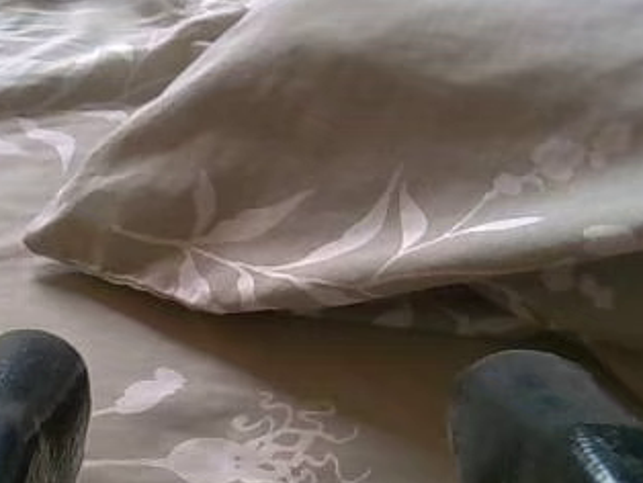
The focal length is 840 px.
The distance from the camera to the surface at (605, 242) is 28.2 cm.
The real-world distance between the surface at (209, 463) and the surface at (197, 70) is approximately 16.3 cm.
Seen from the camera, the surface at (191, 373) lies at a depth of 33.0 cm.
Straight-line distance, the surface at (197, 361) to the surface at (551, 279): 14.0 cm.
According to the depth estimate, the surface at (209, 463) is 30.6 cm from the camera.
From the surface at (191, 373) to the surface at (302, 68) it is 13.0 cm.
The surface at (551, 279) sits 30.9 cm from the camera.
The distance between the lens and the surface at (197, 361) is 33.5 cm.
